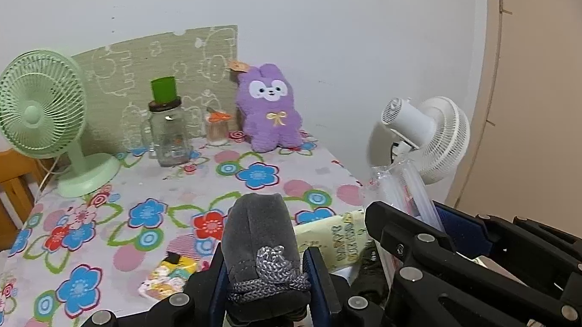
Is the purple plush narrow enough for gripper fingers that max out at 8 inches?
yes
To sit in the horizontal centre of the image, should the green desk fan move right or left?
right
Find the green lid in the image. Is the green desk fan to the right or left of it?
left
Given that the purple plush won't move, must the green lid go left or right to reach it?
right
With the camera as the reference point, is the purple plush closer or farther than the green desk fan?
farther
